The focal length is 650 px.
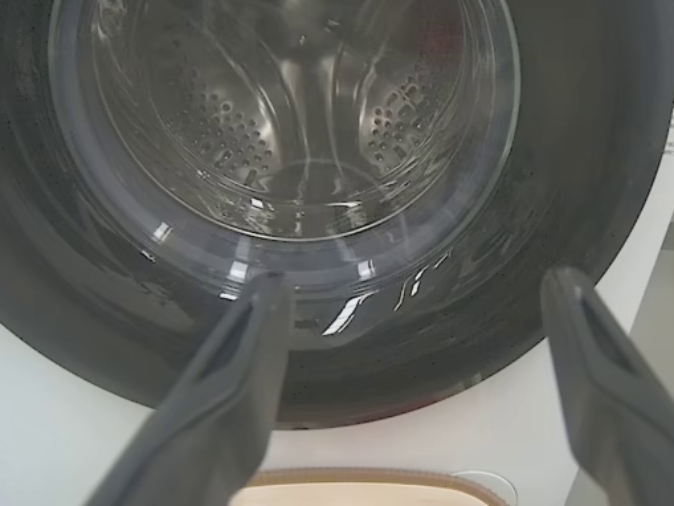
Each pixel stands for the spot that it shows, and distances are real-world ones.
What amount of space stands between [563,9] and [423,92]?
11.7 centimetres

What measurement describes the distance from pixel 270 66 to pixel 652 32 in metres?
0.26

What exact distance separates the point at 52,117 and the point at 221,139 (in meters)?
0.11

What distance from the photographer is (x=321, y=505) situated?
0.58 metres

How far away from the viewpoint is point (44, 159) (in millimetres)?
429

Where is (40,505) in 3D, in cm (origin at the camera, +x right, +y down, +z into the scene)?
(-24.7, 21.1, 59.5)

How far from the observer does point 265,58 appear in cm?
45.7

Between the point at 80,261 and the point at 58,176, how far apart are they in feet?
0.19

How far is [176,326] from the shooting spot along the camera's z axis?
47.3 centimetres

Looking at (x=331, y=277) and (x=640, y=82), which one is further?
(x=331, y=277)

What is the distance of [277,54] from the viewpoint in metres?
0.45

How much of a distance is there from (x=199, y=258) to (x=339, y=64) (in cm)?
17.8

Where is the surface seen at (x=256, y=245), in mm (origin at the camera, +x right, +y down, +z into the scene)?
(-60, -6, 511)

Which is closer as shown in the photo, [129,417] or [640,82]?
[640,82]

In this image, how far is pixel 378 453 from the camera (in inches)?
22.73

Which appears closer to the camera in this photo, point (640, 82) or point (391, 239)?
point (640, 82)

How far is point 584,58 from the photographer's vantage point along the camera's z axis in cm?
37.7

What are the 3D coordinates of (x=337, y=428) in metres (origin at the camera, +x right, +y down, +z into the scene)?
(0.002, 0.146, 0.561)

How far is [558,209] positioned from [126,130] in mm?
311

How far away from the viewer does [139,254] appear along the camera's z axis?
0.47 metres

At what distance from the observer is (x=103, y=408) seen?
543mm
